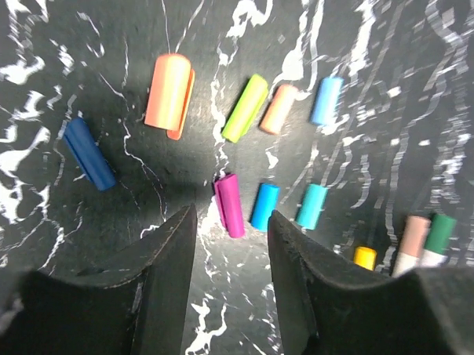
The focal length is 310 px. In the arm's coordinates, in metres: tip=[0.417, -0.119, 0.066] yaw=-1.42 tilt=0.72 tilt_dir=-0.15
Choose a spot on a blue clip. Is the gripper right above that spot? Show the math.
Blue clip: pixel (80, 142)
Going straight down, the gripper lands at: (212, 191)
Error right in the picture ≈ -0.074 m
Error up in the picture ≈ 0.033 m
Picture right, in the arm's axes = (cos(yaw), sin(yaw)) = (cos(-1.42), sin(-1.42)) = (0.150, -0.989)
Picture up, in the arm's axes = (-sin(yaw), cos(yaw)) = (0.989, 0.150)
Move = error right * picture right + error up * picture up = -0.074 * (0.150, -0.989) + 0.033 * (0.989, 0.150) = (0.022, 0.078) m
Target = tip + move = (0.417, -0.119) + (0.022, 0.078) = (0.439, -0.041) m
Distance to move = sqrt(0.022^2 + 0.078^2) = 0.081 m
Lined up (within 0.02 m)? 0.081 >= 0.02, so no
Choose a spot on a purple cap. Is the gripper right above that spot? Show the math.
Purple cap: pixel (227, 186)
Going straight down, the gripper lands at: (212, 191)
Error right in the picture ≈ 0.008 m
Error up in the picture ≈ 0.005 m
Picture right, in the arm's axes = (cos(yaw), sin(yaw)) = (cos(-1.42), sin(-1.42)) = (0.150, -0.989)
Picture up, in the arm's axes = (-sin(yaw), cos(yaw)) = (0.989, 0.150)
Move = error right * picture right + error up * picture up = 0.008 * (0.150, -0.989) + 0.005 * (0.989, 0.150) = (0.006, -0.007) m
Target = tip + move = (0.417, -0.119) + (0.006, -0.007) = (0.423, -0.126) m
Distance to move = sqrt(0.006^2 + (-0.007)^2) = 0.009 m
Lined up (within 0.02 m)? 0.009 < 0.02, so yes
